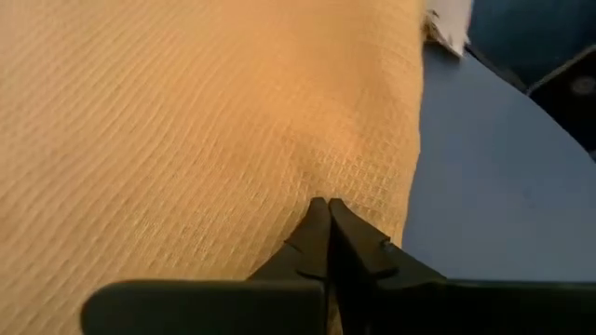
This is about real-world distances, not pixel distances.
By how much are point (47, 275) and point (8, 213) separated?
0.065 ft

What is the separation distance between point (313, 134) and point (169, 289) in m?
0.085

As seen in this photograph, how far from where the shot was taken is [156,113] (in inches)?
3.98

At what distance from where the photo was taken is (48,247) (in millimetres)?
81

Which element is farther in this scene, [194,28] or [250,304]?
[194,28]

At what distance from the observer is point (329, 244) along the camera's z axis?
0.256 ft

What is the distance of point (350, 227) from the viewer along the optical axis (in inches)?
3.35

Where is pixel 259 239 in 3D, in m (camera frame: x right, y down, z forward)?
(-0.013, 0.022, 0.098)

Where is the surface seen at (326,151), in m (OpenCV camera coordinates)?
(0.010, -0.007, 0.112)

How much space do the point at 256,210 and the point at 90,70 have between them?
72mm

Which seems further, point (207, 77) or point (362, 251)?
point (207, 77)

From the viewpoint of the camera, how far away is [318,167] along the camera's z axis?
109 millimetres

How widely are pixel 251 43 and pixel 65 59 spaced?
63mm

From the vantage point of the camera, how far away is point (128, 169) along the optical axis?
0.093 meters

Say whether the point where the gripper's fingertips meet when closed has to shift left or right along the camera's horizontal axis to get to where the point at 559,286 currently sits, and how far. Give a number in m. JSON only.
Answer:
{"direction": "right", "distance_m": 0.020}

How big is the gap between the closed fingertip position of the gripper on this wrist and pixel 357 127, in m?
0.039

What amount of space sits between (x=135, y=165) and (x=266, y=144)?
0.141 ft

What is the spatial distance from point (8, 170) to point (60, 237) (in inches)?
0.95

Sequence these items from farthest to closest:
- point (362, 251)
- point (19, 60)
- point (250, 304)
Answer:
point (19, 60), point (362, 251), point (250, 304)

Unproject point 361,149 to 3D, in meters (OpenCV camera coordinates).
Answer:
(0.023, -0.008, 0.115)

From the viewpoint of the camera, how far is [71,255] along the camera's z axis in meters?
0.082

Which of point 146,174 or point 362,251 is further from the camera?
point 146,174

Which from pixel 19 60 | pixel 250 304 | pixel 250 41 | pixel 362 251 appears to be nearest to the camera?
pixel 250 304

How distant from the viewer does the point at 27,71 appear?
0.304ft

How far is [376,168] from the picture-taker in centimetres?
11.2

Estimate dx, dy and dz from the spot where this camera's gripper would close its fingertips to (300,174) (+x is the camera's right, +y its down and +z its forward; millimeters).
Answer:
(-10, -18, -1)
